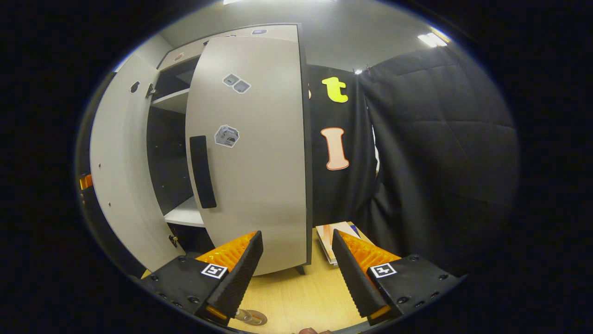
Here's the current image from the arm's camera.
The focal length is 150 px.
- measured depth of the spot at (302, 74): 29.2cm
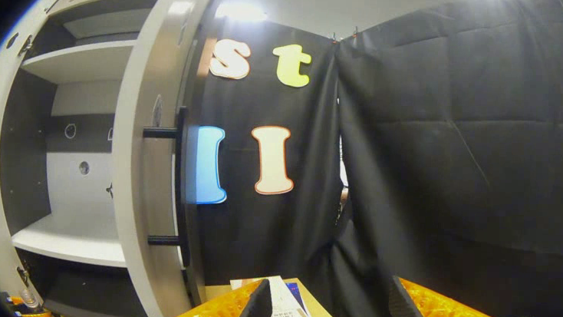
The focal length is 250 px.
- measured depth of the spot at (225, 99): 96.9cm
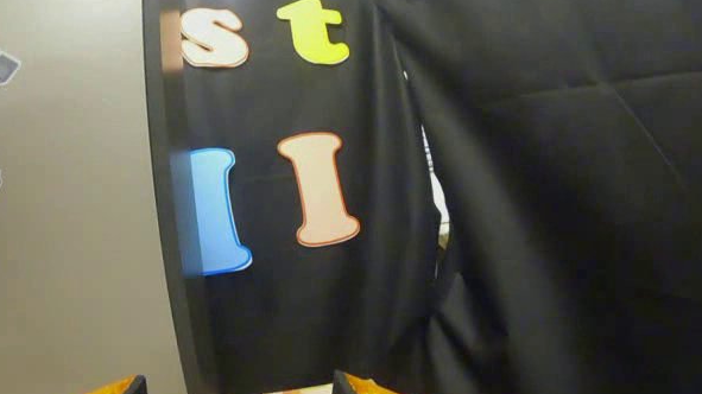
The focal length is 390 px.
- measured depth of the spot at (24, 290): 23.9cm
